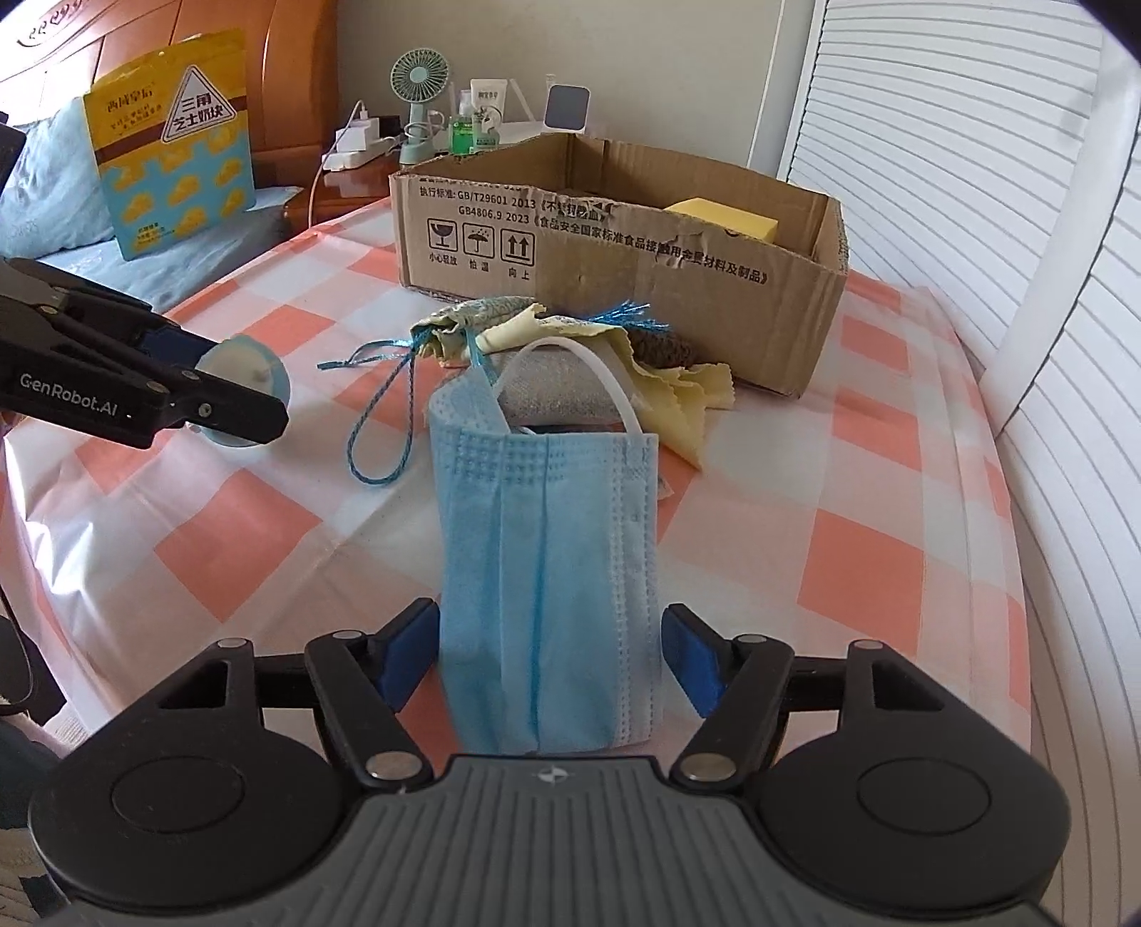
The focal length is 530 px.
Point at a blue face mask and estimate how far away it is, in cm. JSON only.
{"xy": [549, 570], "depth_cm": 12.4}
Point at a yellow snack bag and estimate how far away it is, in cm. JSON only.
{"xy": [170, 143], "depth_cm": 47.6}
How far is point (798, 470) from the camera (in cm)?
22.3
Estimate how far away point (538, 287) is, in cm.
27.3
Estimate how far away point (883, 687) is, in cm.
7.5
